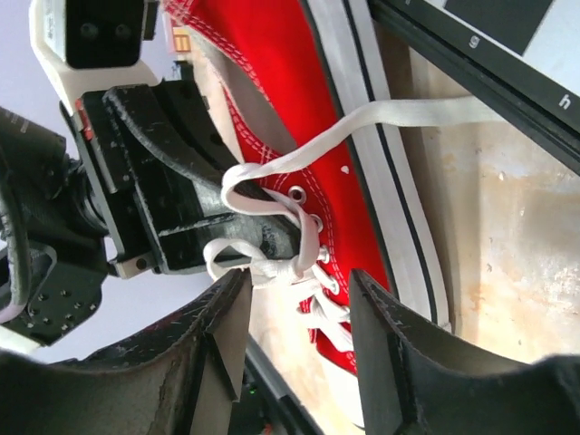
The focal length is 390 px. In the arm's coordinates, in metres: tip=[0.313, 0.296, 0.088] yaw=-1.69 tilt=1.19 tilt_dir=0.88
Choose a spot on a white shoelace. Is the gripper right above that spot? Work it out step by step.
White shoelace: pixel (297, 274)
Where the gripper would land: (384, 255)
Gap right in the image ≈ -0.023 m
Gap up in the image ≈ -0.013 m
Image right, in the arm's axes = (cos(yaw), sin(yaw)) = (cos(-1.69), sin(-1.69)) = (-0.119, -0.993)
Image up, in the arm's axes = (-sin(yaw), cos(yaw)) = (0.993, -0.119)
Move = gap right × image right + gap up × image up = -0.023 × (-0.119, -0.993) + (-0.013) × (0.993, -0.119) = (-0.010, 0.024) m
New position = tip + move = (0.313, 0.296) + (-0.010, 0.024) = (0.303, 0.320) m
Distance to move = √((-0.010)² + 0.024²) = 0.026 m
Lined up (within 0.02 m)? 0.026 ≥ 0.02, so no
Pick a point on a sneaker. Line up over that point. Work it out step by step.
Sneaker: pixel (300, 47)
Where the gripper would land: (384, 255)
Gap right in the image ≈ -0.032 m
Gap up in the image ≈ 0.082 m
Image right, in the arm's axes = (cos(yaw), sin(yaw)) = (cos(-1.69), sin(-1.69)) = (-0.119, -0.993)
Image up, in the arm's axes = (-sin(yaw), cos(yaw)) = (0.993, -0.119)
Move = gap right × image right + gap up × image up = -0.032 × (-0.119, -0.993) + 0.082 × (0.993, -0.119) = (0.085, 0.022) m
New position = tip + move = (0.313, 0.296) + (0.085, 0.022) = (0.398, 0.318) m
Distance to move = √(0.085² + 0.022²) = 0.088 m
Lined up already (within 0.02 m)? 0.088 ≥ 0.02, so no
